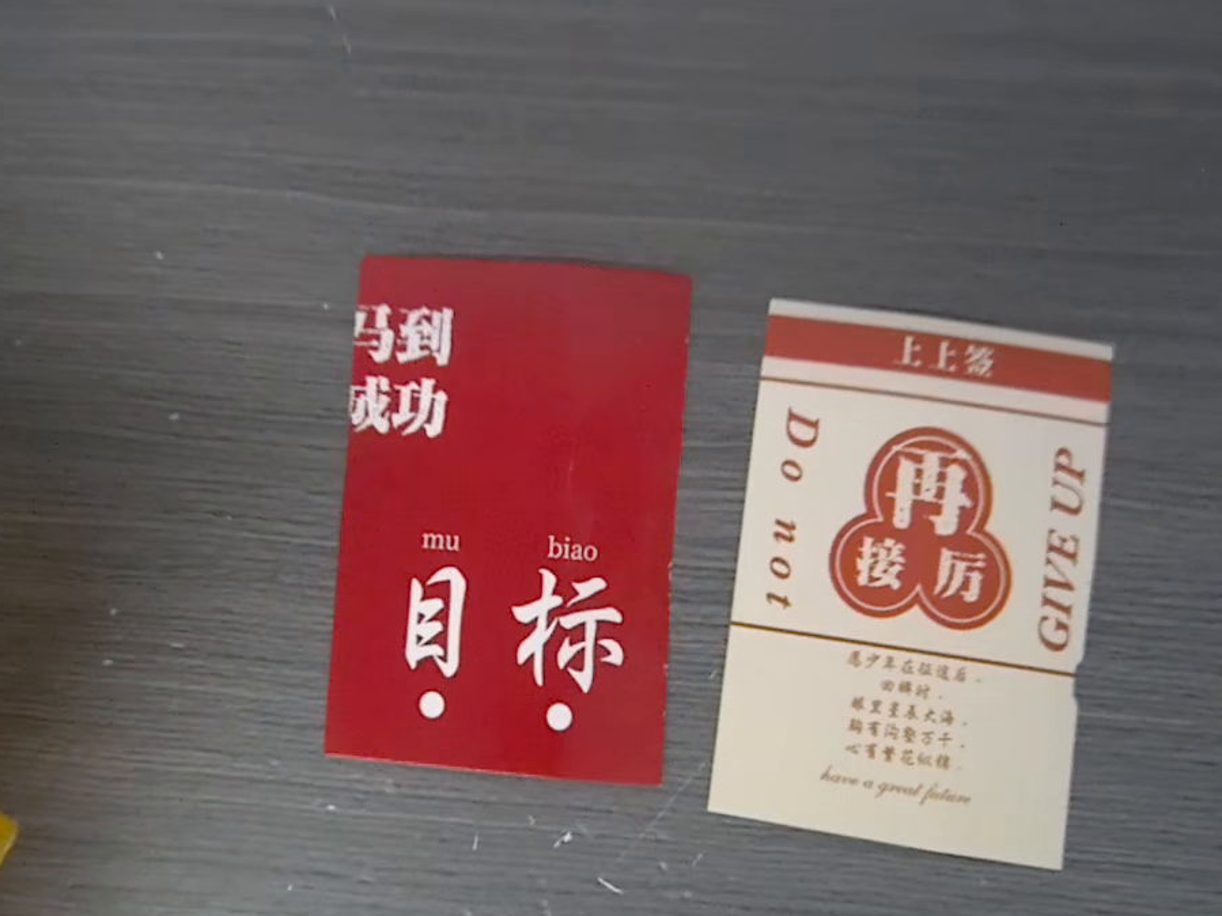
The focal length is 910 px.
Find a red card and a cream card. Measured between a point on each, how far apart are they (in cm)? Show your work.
Red card: at (521, 368), depth ≈ 26.9 cm
Cream card: at (929, 431), depth ≈ 26.1 cm
Gap across the image ≈ 11.8 cm
Depth gap = 26.9 - 26.1 = 0.8 cm
Distance = √(gap across the image² + depth gap²) = √(11.8² + 0.8²) = 11.8 cm
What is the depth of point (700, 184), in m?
0.270
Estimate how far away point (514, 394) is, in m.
0.268
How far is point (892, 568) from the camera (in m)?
0.260
